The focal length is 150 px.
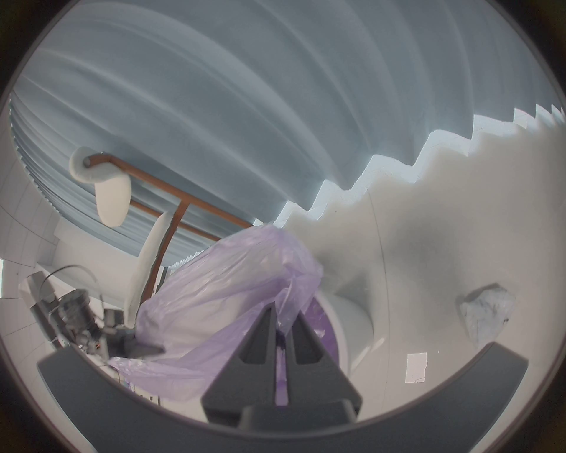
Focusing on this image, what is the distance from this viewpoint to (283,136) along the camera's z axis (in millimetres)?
387

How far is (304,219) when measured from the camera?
1.905 ft

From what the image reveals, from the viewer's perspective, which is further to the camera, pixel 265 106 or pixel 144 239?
pixel 144 239

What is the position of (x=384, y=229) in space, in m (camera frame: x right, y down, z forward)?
(0.262, 0.006, 0.346)

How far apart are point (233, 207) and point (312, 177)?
317 mm

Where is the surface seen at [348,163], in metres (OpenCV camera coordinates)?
(0.181, -0.174, 0.380)

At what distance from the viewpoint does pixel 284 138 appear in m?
0.391

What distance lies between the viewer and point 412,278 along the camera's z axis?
0.843 feet

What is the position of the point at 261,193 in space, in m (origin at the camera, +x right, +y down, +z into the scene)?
(-0.082, -0.128, 0.580)

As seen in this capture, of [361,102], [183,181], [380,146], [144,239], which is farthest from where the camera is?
[144,239]

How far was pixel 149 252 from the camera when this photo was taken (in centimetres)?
31.1

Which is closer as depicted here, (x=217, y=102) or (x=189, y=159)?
(x=217, y=102)

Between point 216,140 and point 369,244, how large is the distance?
0.465 metres

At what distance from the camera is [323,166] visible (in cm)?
42.3

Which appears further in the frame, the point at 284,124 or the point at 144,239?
the point at 144,239

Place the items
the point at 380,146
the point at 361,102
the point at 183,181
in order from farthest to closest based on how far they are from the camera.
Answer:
the point at 183,181
the point at 380,146
the point at 361,102

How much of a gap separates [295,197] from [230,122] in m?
0.289

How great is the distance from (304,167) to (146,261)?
51.7cm

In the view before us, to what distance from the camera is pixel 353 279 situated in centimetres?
36.0

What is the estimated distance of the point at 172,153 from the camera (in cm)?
38.0

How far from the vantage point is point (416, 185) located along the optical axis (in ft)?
1.018

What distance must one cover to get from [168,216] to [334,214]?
52.8cm

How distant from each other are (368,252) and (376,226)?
0.072 m
